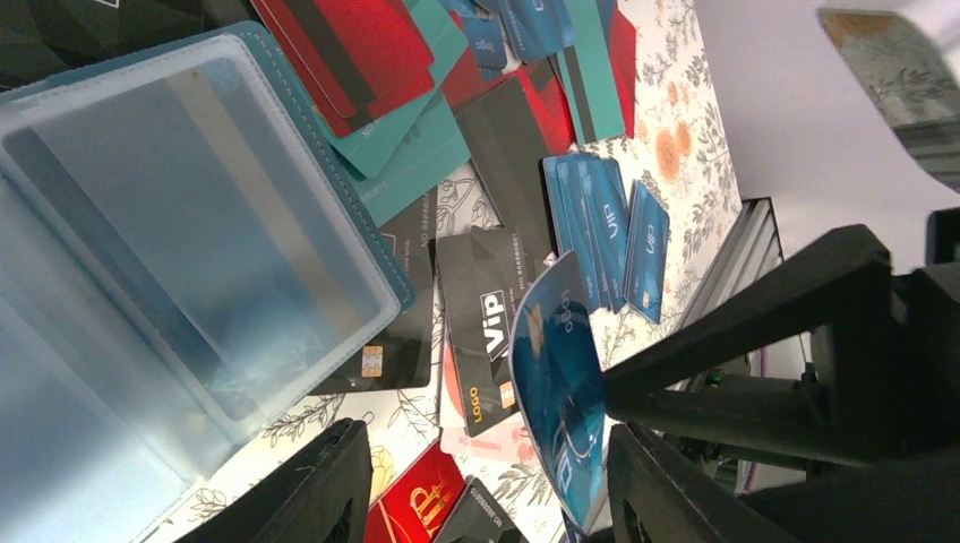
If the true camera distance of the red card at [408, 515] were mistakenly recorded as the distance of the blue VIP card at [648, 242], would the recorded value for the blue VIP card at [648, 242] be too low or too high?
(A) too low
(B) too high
(A)
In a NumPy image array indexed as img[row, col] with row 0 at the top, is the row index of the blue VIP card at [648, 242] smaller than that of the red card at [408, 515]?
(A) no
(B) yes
(B)
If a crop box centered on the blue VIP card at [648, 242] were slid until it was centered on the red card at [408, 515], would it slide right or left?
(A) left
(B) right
(A)
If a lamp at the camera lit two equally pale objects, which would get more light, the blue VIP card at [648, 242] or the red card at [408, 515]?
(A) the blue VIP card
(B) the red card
(B)
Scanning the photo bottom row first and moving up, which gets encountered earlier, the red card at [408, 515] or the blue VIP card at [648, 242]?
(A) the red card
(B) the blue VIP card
(A)
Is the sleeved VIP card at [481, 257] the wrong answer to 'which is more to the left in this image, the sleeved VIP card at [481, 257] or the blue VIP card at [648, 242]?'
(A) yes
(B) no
(B)
